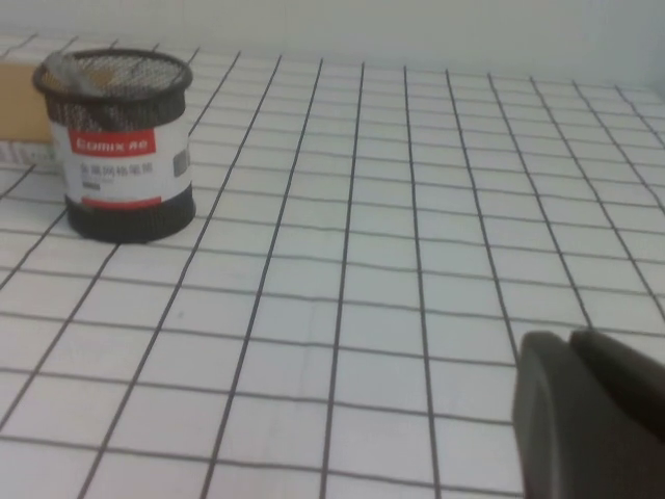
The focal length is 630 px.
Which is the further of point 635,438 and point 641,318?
point 641,318

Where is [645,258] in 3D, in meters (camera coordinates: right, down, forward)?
(0.215, 0.001, 0.425)

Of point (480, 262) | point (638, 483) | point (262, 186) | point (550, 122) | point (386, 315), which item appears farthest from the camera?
point (550, 122)

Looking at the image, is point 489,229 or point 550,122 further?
point 550,122

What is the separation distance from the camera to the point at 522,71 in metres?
0.719

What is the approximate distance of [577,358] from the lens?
10.1 cm

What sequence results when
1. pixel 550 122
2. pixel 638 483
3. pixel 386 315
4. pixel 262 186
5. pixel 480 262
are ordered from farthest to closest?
pixel 550 122 > pixel 262 186 > pixel 480 262 > pixel 386 315 > pixel 638 483

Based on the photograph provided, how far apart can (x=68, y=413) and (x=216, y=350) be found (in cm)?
7.5

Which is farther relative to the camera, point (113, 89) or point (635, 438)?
point (113, 89)

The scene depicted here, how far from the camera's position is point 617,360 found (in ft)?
0.330

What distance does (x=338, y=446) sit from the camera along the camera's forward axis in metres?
0.282

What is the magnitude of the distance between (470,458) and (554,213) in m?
0.246

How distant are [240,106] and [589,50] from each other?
0.394 meters

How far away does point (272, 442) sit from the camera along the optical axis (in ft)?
0.926

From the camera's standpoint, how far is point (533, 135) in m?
0.585

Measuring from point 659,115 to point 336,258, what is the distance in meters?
0.437

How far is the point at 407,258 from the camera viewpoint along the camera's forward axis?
40.8 centimetres

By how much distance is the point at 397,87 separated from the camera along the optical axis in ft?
2.199

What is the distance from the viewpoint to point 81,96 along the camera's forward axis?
0.344m

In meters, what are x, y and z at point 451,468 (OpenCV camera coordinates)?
(0.056, 0.093, 0.276)

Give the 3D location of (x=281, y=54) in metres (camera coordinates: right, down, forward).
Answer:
(-0.051, -0.237, 0.738)

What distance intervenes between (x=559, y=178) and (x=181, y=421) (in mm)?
370

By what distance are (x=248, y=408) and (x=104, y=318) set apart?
102 millimetres
